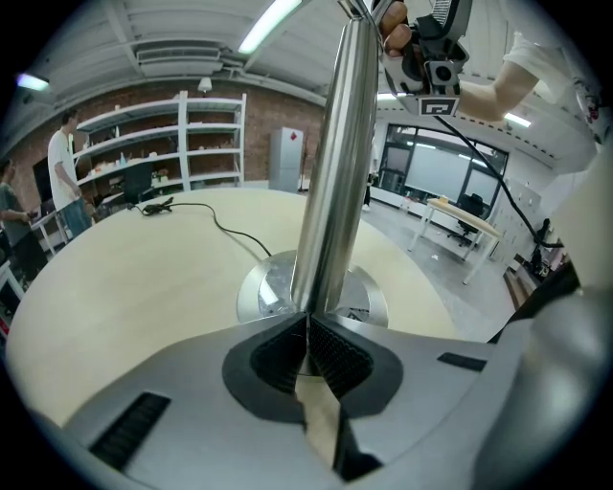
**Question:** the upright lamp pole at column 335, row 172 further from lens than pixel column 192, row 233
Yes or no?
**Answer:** no

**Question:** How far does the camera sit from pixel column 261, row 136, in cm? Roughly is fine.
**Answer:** Maybe 264 cm.

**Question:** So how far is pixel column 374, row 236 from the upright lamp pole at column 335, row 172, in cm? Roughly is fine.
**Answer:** 26 cm

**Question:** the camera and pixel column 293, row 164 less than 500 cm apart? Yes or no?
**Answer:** yes

